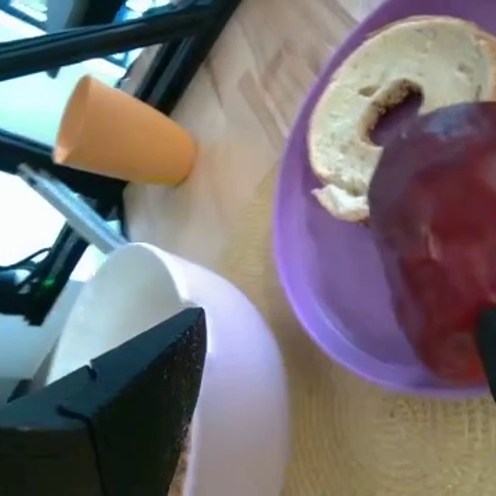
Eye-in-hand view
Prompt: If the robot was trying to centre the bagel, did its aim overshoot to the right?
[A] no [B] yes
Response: A

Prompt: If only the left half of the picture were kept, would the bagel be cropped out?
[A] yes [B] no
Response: A

